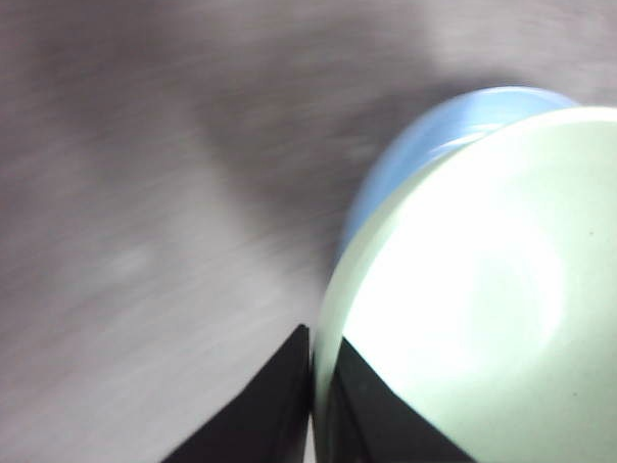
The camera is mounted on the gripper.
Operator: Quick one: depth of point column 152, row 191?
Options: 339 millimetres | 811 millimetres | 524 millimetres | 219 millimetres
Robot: 219 millimetres
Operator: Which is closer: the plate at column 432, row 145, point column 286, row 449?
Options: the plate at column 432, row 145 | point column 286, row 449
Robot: point column 286, row 449
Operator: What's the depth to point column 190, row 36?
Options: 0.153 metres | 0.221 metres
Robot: 0.221 metres
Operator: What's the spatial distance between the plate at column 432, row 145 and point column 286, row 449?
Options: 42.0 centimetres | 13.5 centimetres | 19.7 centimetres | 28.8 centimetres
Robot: 19.7 centimetres
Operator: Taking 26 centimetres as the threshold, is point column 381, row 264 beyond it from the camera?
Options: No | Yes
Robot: No
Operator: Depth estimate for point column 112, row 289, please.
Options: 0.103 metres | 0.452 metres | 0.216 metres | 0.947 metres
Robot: 0.216 metres
